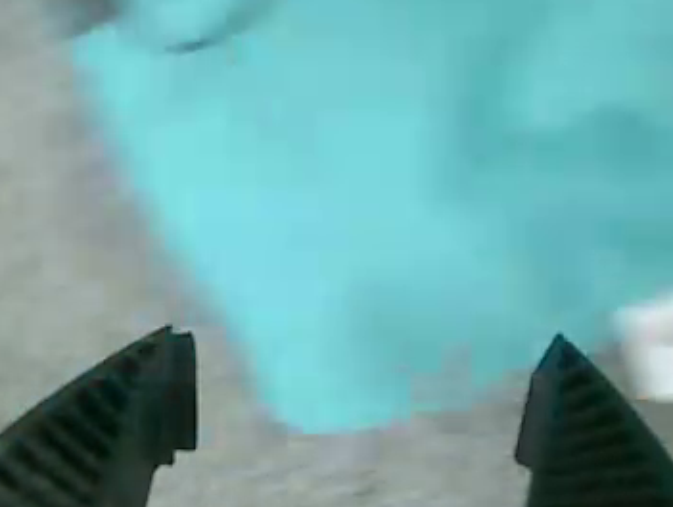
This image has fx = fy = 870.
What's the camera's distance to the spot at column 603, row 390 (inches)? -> The spot at column 603, row 390 sits about 4.9 inches away.
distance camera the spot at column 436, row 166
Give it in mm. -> About 185 millimeters.
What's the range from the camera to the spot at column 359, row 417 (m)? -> It's roughly 0.215 meters from the lens.
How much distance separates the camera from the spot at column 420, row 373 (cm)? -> Around 21.0 centimeters.
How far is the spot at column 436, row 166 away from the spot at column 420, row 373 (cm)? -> About 5.3 centimeters.
